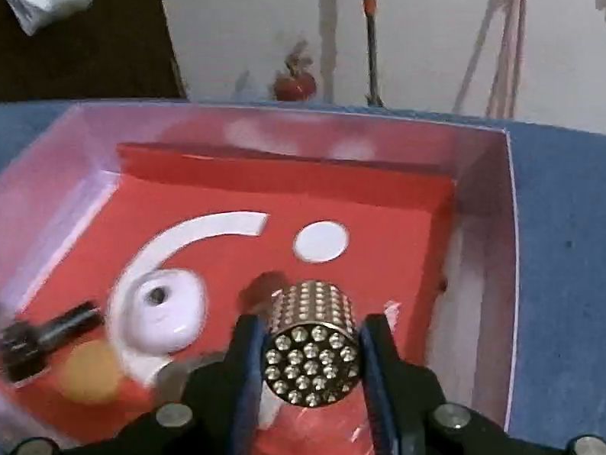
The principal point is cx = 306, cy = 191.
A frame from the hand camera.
(1) position of the dark nail-polish bottle wrt camera, x right, y down, z forward, units metres?
Solution: (-0.152, 0.076, 0.232)
(2) Give the studded metal cylinder's coordinates in the camera frame, in metres, with axes x right, y down, z forward.
Solution: (0.000, 0.032, 0.108)
